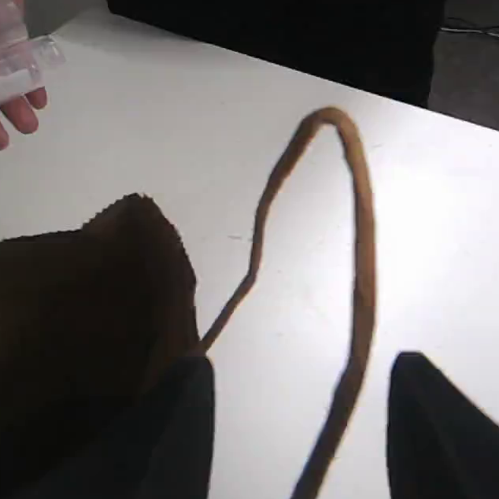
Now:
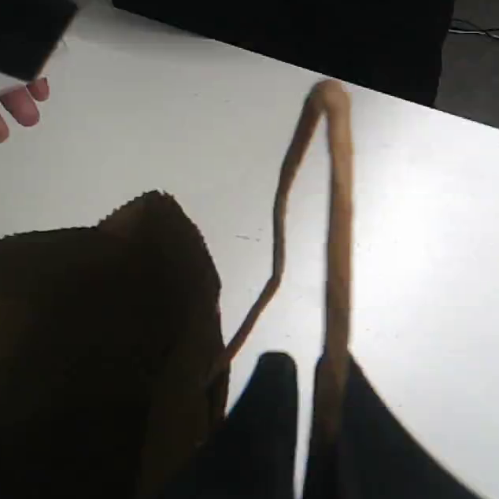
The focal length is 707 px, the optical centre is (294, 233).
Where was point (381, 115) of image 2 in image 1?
[373, 116]
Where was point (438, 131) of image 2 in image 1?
[429, 131]
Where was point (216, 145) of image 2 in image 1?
[211, 147]
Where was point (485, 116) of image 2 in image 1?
[481, 114]
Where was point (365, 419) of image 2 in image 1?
on the gripper
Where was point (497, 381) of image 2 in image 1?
[485, 374]
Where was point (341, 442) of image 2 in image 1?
on the gripper
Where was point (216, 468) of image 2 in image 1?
on the gripper
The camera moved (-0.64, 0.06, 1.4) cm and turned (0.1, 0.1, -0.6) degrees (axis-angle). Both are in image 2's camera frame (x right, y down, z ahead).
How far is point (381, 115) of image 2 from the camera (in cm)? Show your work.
In image 1: (373, 116)
Lens distortion: small
Without the rotation = (373, 116) rotated by (-0.1, -0.1, 0.6) degrees = (373, 118)
Disparity in x = 373 - 381 = -8 px, too small to triangulate
Depth: about 71.4 cm
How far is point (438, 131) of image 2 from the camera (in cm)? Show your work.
In image 1: (429, 131)
Lens distortion: small
Without the rotation = (429, 131) rotated by (-0.1, -0.1, 0.6) degrees = (429, 134)
Disparity in x = 429 - 438 = -9 px, too small to triangulate
Depth: about 69.8 cm
